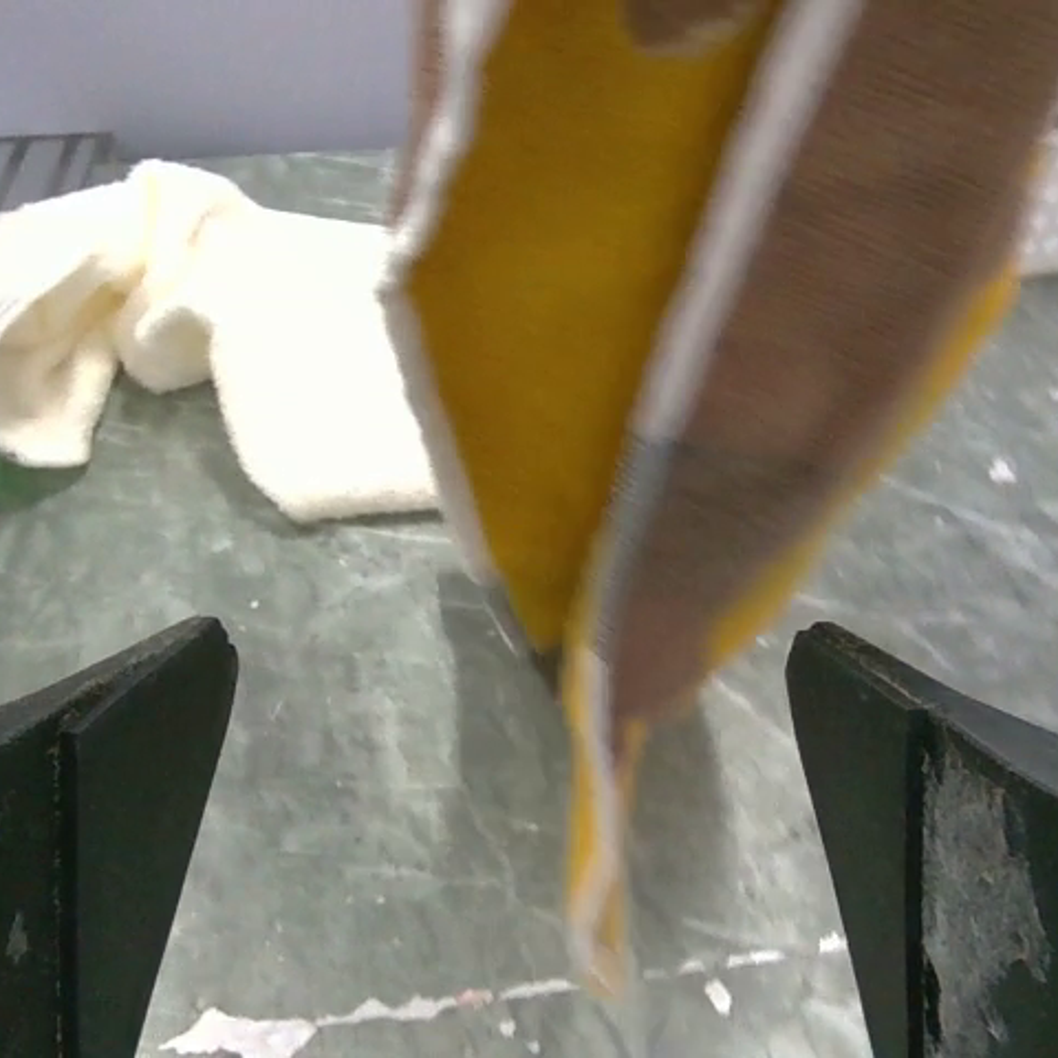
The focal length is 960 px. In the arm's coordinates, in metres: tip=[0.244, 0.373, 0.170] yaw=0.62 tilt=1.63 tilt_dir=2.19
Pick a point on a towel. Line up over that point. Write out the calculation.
Towel: pixel (139, 276)
Going straight down, the gripper lands at: (505, 990)
Offset right in the picture: about -0.168 m
Offset up in the picture: about 0.276 m
Picture right, in the arm's axes = (cos(yaw), sin(yaw)) = (cos(0.62), sin(0.62)) = (0.814, 0.581)
Picture up, in the arm's axes = (-sin(yaw), cos(yaw)) = (-0.581, 0.814)
Move = offset right * picture right + offset up * picture up = -0.168 * (0.814, 0.581) + 0.276 * (-0.581, 0.814) = (-0.297, 0.127) m
Target = tip + move = (0.244, 0.373) + (-0.297, 0.127) = (-0.053, 0.500) m
Length of the move = sqrt((-0.297)^2 + 0.127^2) = 0.323 m
Lined up already (within 0.02 m)? 0.323 >= 0.02, so no
